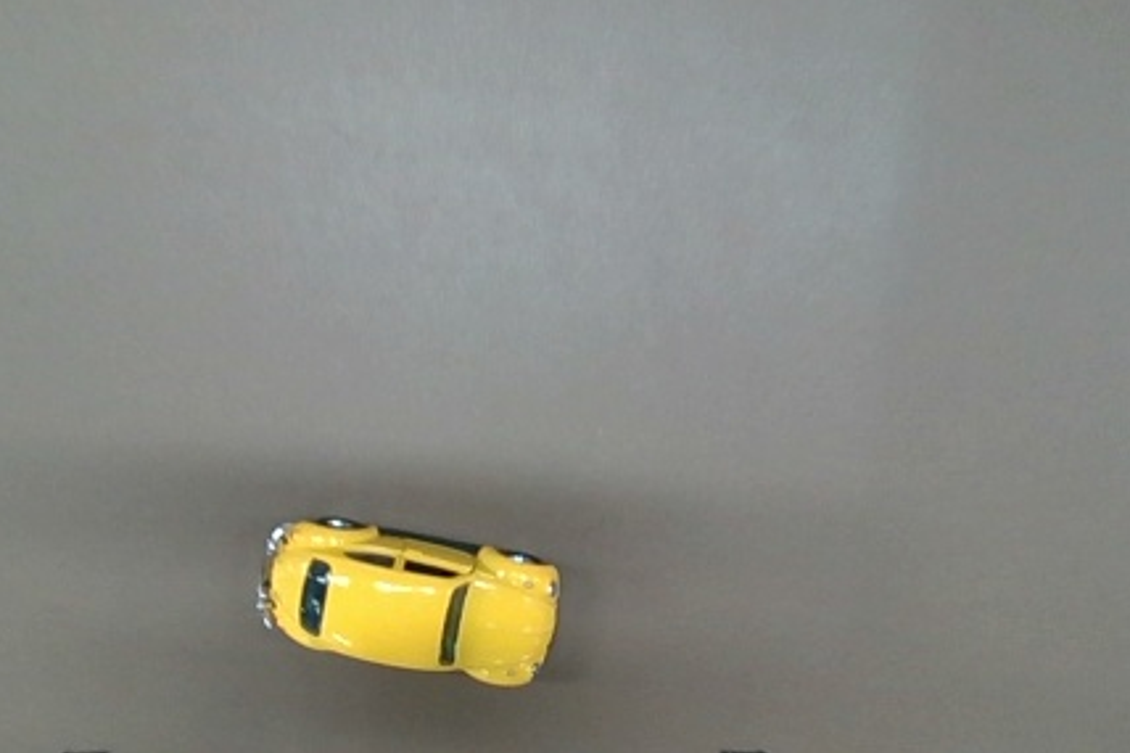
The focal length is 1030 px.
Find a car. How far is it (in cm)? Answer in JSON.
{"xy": [389, 598], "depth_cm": 35.4}
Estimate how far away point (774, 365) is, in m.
0.38
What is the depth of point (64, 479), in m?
0.38
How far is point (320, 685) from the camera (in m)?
0.39
